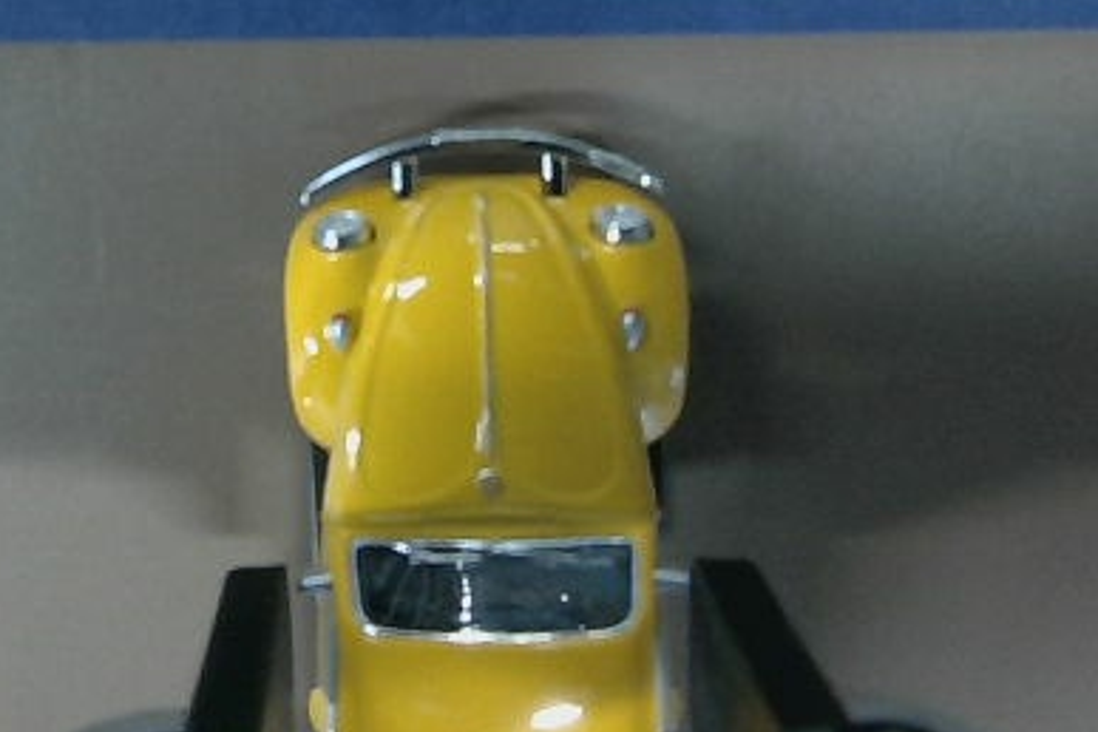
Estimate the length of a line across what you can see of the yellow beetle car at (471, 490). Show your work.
Real size ≈ 3.6 cm
Edges: (322, 490), (653, 490)
Size in the image = 653 - 322 = 331 px
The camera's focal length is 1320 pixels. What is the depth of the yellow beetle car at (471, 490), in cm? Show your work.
Depth = focal length · real size / size in the image = 1320 · 3.6 / 331 = 14.4 cm
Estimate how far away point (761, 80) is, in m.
0.17
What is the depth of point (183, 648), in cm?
18.8
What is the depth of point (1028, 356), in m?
0.18
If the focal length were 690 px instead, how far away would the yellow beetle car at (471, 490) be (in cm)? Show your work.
Depth = focal length · real size / size in the image = 690 · 3.6 / 331 = 7.5 cm
